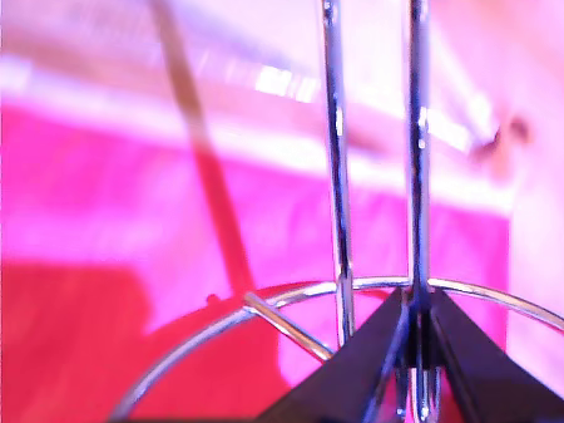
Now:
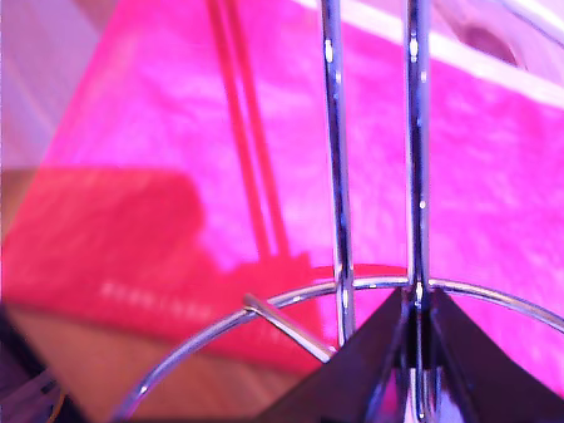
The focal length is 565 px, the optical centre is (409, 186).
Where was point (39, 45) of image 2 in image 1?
out of view
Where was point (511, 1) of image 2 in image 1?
[375, 100]
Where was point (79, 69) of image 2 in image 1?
out of view
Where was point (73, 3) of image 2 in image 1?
out of view
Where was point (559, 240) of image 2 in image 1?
hidden
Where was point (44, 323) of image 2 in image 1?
out of view
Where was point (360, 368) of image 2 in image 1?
on the gripper
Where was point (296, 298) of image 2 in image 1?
out of view
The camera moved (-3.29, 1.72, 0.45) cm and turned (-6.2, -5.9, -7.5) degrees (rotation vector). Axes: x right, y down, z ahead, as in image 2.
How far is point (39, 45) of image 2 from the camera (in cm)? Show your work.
In image 1: out of view, so can't triangulate
Depth by eye ~ 22.8 cm
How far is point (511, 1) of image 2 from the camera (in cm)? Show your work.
In image 1: (375, 100)
Lens distortion: small
With the camera's turn undone = (375, 100) rotated by (6.2, 5.9, 7.5) degrees = (449, 36)
Parallax in x = 449 - 511 = -62 px
Pixels from centre = 449 - 409 = 40 px
Depth = (focal length * move right - pixels from centre * move ahead) / parallax = (565 * (-3.29) - 40 * 0.45) / (-62) = (-1858.85 - 18) / (-62) = -1876.85 / (-62) = 30.3 cm
